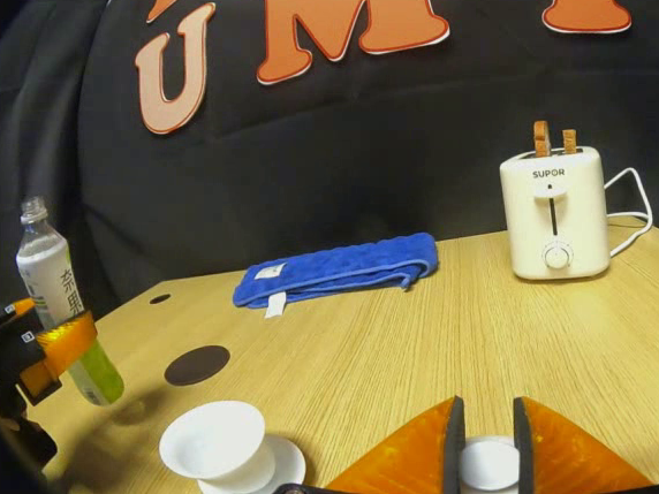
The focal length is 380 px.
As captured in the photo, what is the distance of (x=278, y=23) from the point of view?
1.983ft

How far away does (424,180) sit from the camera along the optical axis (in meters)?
0.628

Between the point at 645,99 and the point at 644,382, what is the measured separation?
1.799 feet

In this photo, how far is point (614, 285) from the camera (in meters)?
0.310

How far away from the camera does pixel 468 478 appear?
0.092 metres

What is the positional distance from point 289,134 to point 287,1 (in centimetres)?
31.0

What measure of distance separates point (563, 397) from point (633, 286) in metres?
0.206

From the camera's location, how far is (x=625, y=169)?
46.7cm

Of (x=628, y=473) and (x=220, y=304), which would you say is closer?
(x=628, y=473)

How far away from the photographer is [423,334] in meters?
0.360

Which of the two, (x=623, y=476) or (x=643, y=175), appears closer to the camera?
(x=623, y=476)

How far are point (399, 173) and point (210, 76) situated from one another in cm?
48.2

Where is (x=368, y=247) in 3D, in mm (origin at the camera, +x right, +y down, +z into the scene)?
(70, 0, 673)

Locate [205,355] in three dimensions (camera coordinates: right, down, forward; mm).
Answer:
(-177, 154, 456)

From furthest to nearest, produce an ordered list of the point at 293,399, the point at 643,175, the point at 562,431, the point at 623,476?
the point at 643,175
the point at 293,399
the point at 562,431
the point at 623,476

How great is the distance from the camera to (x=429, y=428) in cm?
11.5

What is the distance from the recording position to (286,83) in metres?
0.647

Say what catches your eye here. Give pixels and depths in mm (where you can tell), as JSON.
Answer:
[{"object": "dark coaster", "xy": [196, 366], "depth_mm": 427}, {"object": "teacup", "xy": [212, 443]}, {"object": "white lid", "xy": [491, 465], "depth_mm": 94}]
